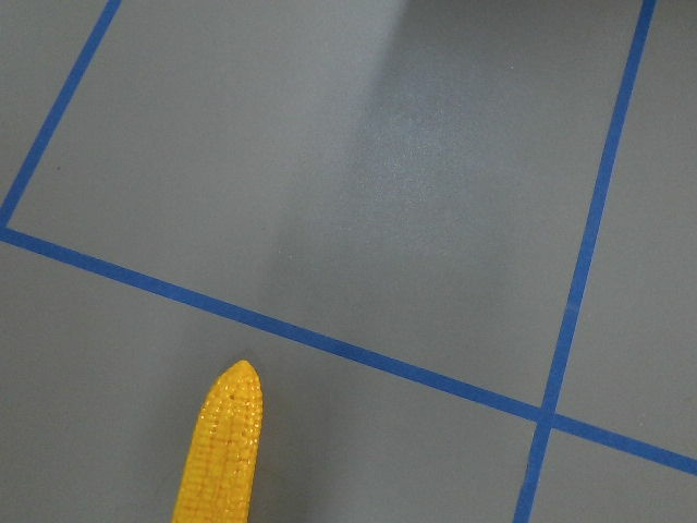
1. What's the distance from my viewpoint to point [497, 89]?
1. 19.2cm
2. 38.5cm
2. 38.5cm
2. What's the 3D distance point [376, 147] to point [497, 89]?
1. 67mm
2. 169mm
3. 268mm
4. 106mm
4. 106mm
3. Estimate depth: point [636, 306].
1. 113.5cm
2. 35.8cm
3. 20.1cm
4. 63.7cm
2. 35.8cm
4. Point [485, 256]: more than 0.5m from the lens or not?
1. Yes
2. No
2. No
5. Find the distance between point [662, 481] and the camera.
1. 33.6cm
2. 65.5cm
1. 33.6cm
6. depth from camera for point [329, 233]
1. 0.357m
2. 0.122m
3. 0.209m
1. 0.357m
